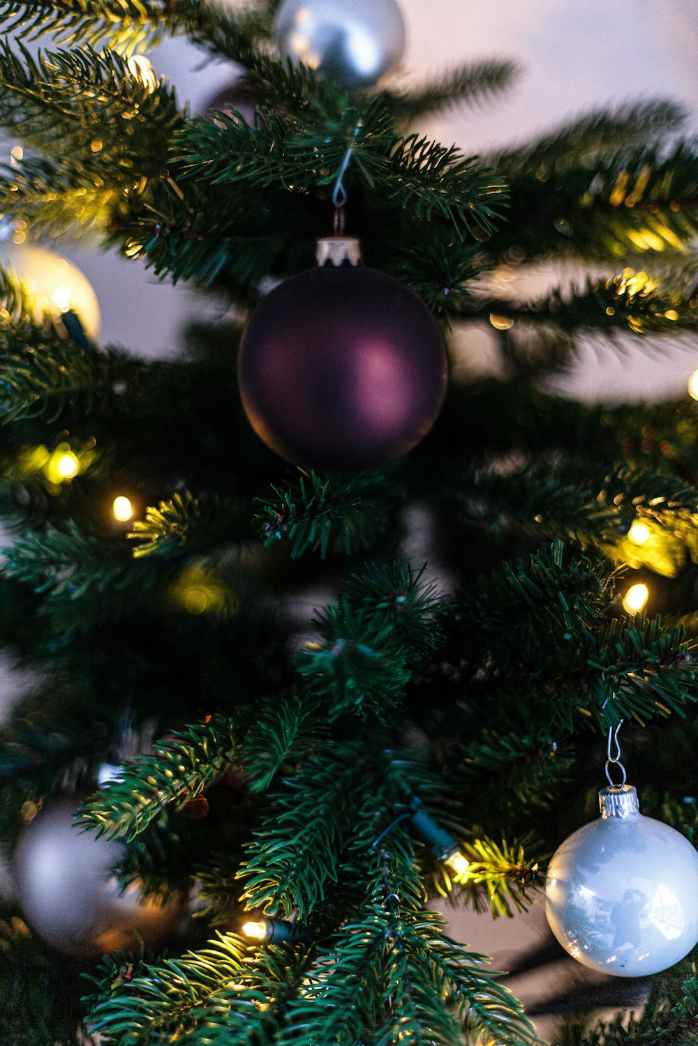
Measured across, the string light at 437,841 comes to 0.7 centimeters.
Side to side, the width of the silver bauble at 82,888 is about 5.5 centimeters.
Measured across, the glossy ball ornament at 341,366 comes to 6.0 centimeters.
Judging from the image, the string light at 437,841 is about 2.8 centimeters long.
